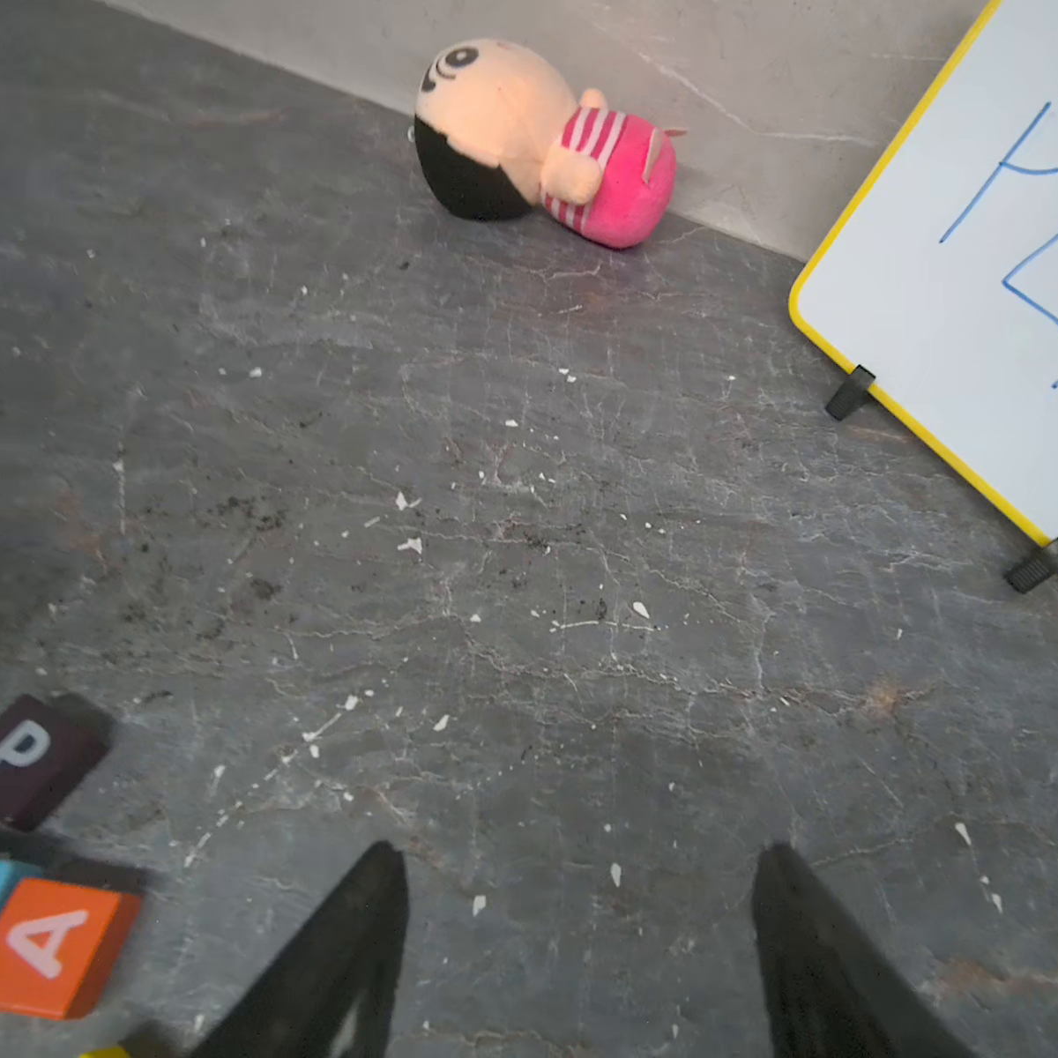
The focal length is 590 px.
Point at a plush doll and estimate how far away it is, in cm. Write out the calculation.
Position in the image: (517, 145)
Edge pixels: (415, 115), (676, 168)
Span in the image = √((676 − 415)² + (168 − 115)²) = 266 px
Actual span ≈ 16.8 cm
Depth = focal length × actual span / span in the image = 590 × 16.8 / 266 = 37.3 cm
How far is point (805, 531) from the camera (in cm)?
32.2
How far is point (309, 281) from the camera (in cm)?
36.0
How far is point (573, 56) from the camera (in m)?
0.453
